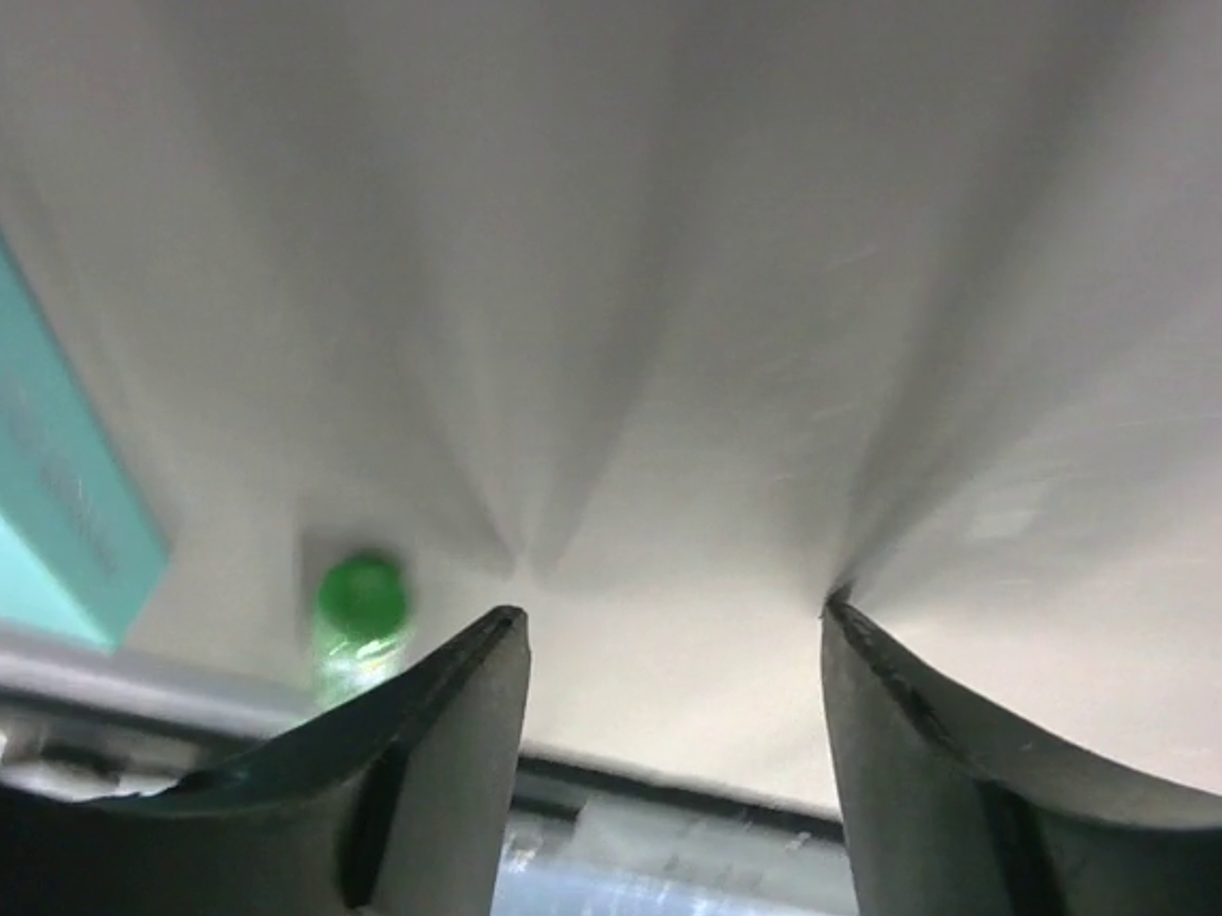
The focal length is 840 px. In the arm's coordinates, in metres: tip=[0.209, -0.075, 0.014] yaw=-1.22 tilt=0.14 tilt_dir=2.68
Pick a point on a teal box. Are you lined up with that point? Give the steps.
Teal box: pixel (67, 546)
Spot straight below the gripper: (674, 595)
Gap right in the picture: about -0.092 m
Gap up in the picture: about 0.028 m
Picture right, in the arm's axes = (cos(yaw), sin(yaw)) = (cos(-1.22), sin(-1.22)) = (0.344, -0.939)
Picture up, in the arm's axes = (-sin(yaw), cos(yaw)) = (0.939, 0.344)
Move = gap right * picture right + gap up * picture up = -0.092 * (0.344, -0.939) + 0.028 * (0.939, 0.344) = (-0.005, 0.096) m
Goal = tip + move = (0.209, -0.075) + (-0.005, 0.096) = (0.204, 0.021) m
Distance to move = sqrt((-0.005)^2 + 0.096^2) = 0.096 m
Lined up (within 0.02 m)? 0.096 >= 0.02, so no
